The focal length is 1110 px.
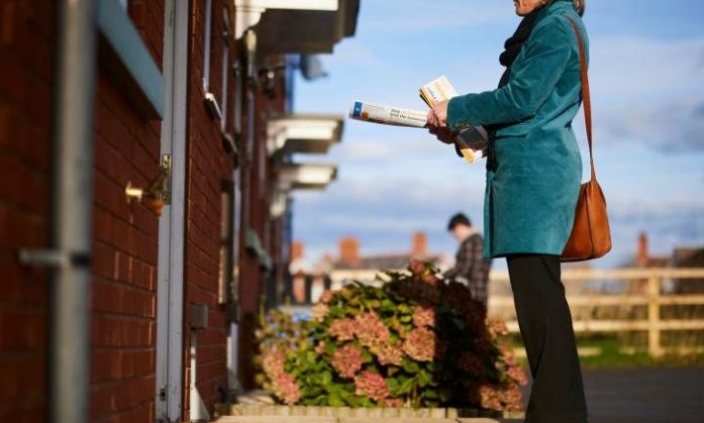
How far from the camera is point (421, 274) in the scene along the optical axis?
23.3 ft

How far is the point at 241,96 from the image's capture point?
9.87 metres

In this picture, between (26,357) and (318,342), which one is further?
(318,342)

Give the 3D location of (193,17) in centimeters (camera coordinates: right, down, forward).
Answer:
(-76, -93, 529)

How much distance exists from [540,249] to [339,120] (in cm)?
1084

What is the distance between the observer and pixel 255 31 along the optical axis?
10093 mm

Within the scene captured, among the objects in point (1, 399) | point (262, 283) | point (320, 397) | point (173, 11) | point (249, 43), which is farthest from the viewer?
point (262, 283)

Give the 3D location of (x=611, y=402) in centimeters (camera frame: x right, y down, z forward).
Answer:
(223, 164, 968)

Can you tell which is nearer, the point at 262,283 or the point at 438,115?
the point at 438,115

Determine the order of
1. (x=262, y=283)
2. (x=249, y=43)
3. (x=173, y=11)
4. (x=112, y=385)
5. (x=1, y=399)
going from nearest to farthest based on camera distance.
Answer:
(x=1, y=399) → (x=112, y=385) → (x=173, y=11) → (x=249, y=43) → (x=262, y=283)

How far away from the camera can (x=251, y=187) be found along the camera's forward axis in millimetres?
12033

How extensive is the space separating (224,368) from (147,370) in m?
3.48

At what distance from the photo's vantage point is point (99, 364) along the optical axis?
2.94 meters

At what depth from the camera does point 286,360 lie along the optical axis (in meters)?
6.95

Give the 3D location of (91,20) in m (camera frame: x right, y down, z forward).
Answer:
(-0.52, -0.38, 2.21)

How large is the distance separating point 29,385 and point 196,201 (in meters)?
3.26

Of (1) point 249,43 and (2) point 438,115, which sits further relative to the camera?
(1) point 249,43

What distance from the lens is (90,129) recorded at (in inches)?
85.7

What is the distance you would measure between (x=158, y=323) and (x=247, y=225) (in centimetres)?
587

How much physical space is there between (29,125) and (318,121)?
41.0ft

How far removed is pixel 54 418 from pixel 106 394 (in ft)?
3.17

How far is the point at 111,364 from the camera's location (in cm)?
312

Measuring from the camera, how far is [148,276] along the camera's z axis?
382cm
